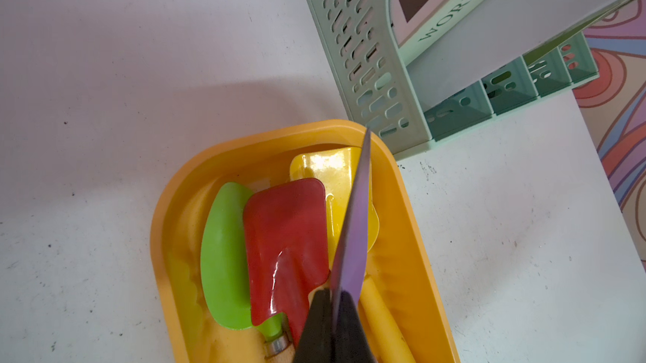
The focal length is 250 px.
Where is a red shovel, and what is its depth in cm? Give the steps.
Location: (284, 211)
Edges: (283, 184), (290, 330)
Span in the image = sqrt((290 - 283)**2 + (330 - 184)**2) = 146 px
True span ~ 10.2 cm
Distance from the camera = focal length * true span / span in the image = 250 * 10.2 / 146 = 17.5 cm
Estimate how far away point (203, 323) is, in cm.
17.2
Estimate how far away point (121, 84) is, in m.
0.189
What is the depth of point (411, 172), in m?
0.285
